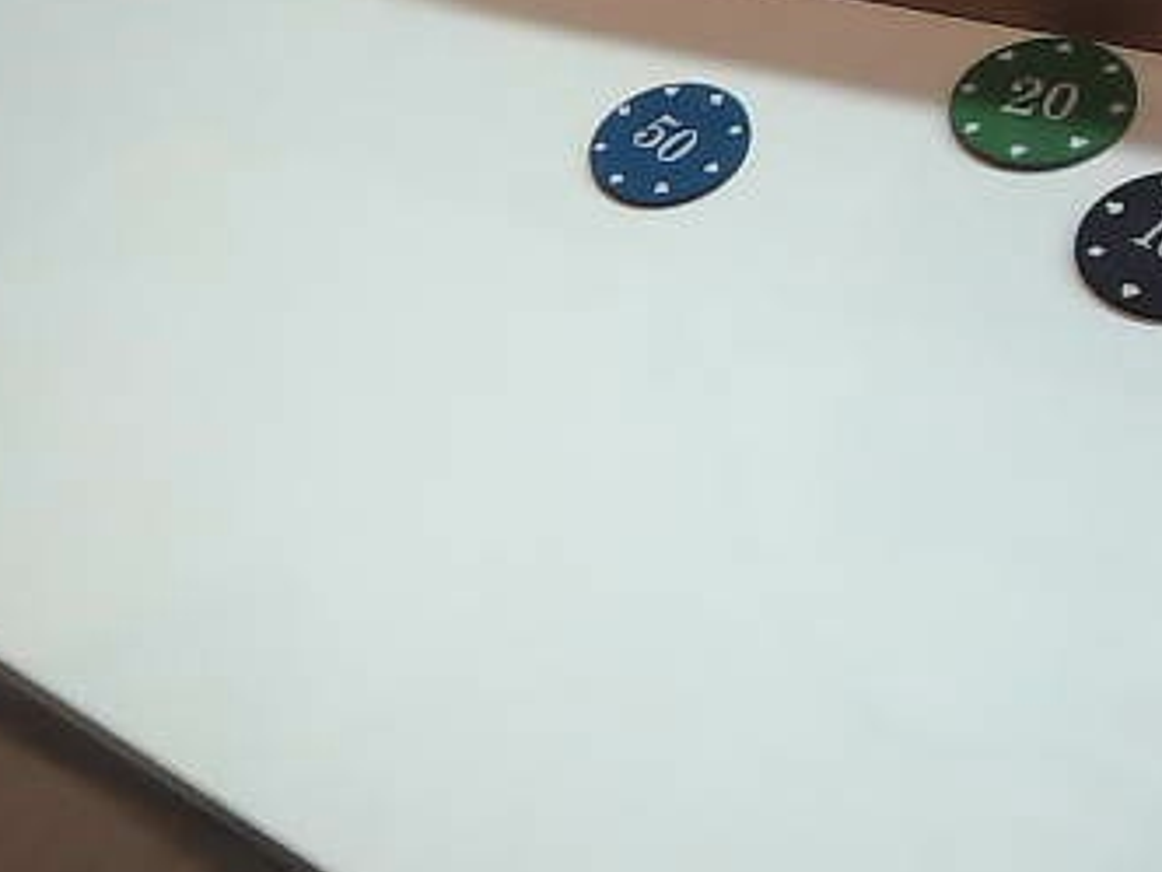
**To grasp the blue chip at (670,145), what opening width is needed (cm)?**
3.9 cm

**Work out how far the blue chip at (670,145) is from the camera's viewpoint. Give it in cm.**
38.4 cm

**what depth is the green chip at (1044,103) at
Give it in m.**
0.356 m

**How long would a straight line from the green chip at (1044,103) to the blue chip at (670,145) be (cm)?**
8.3 cm

